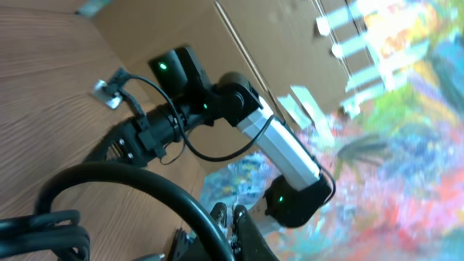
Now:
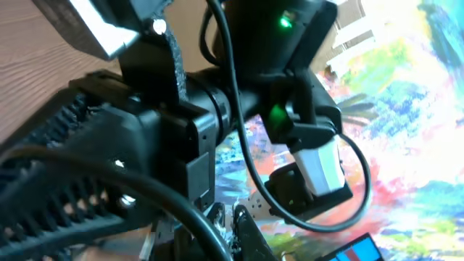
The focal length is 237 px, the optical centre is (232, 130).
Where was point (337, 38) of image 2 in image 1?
[349, 82]
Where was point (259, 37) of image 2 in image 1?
moved
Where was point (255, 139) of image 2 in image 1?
[270, 173]
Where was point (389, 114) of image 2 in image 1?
[404, 156]
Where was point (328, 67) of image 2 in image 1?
[341, 108]
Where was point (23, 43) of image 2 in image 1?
[85, 80]
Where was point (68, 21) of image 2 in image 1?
moved
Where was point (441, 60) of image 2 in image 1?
[451, 106]
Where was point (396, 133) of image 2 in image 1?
[413, 174]
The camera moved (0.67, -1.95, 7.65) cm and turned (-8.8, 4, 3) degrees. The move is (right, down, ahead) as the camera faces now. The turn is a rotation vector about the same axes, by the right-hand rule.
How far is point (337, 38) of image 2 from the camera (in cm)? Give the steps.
Match in image 1: (349, 82)
Lens distortion: small
Corrected for the turn = (349, 82) rotated by (8.8, -4, -3) degrees = (330, 39)
Shift in x = 330 - 337 = -7 px, too small to triangulate
Estimated depth ≈ 85.8 cm
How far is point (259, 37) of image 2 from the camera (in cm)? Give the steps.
Match in image 1: it moved, so can't triangulate
Estimated depth ≈ 15.6 cm
